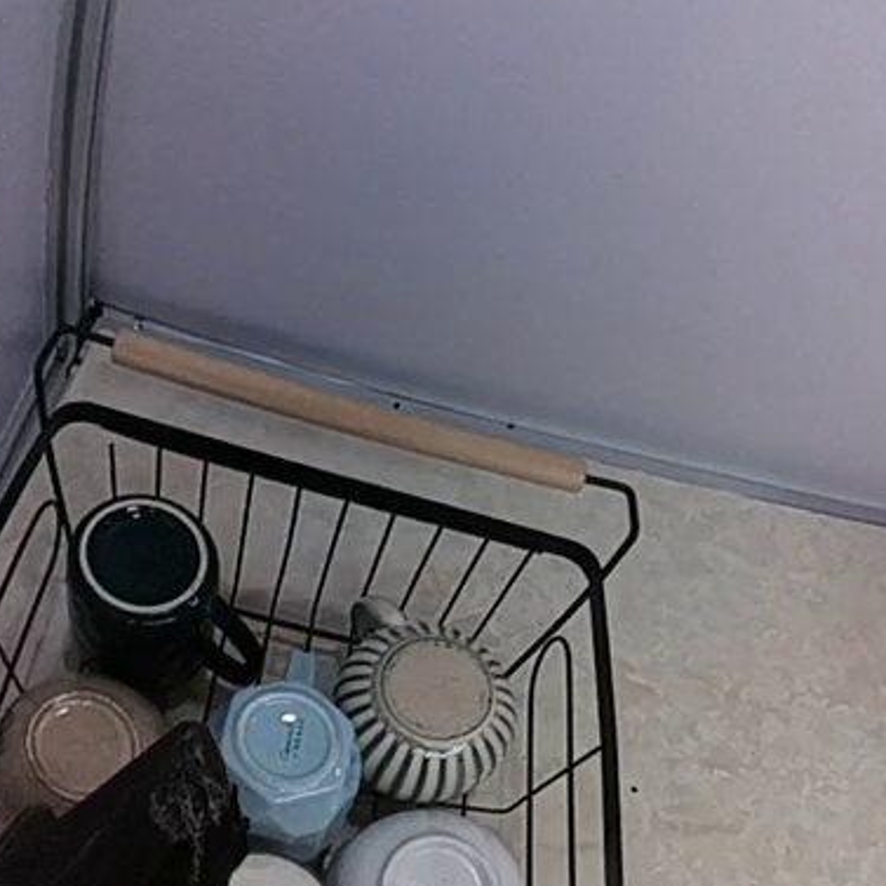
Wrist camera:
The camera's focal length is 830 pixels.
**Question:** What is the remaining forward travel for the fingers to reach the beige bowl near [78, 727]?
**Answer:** 15.1 centimetres

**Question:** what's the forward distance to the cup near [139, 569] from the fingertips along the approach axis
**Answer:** 22.8 centimetres

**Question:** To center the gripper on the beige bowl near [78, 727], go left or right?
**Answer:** left

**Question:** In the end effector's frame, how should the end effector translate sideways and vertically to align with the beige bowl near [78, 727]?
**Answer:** left: 23.4 centimetres / down: 21.2 centimetres

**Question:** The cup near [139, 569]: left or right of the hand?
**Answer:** left

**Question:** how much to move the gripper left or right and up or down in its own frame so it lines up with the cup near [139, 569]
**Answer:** left: 21.7 centimetres / down: 17.3 centimetres

